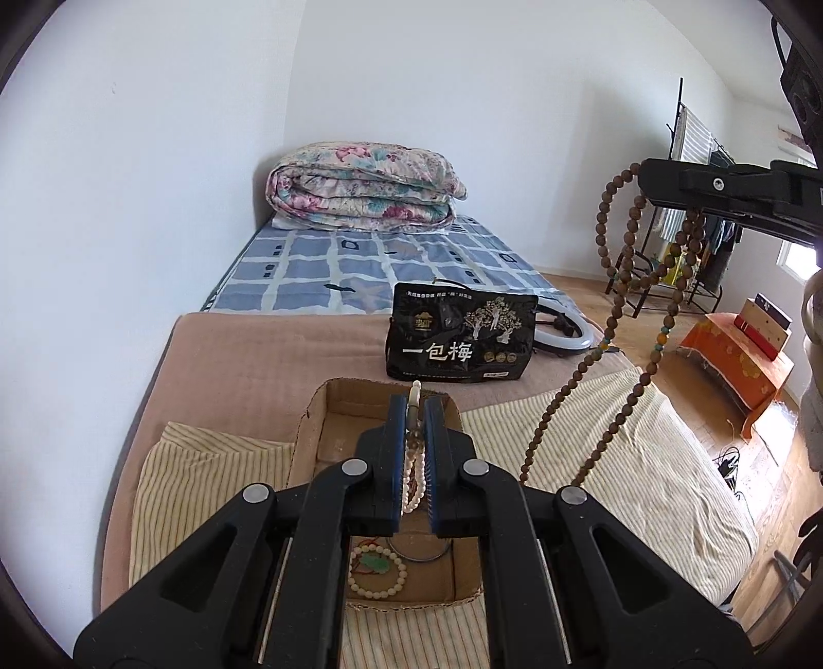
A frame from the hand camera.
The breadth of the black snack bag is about 152 mm.
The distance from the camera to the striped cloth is 329 mm.
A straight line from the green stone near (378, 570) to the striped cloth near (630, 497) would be 362 mm long.
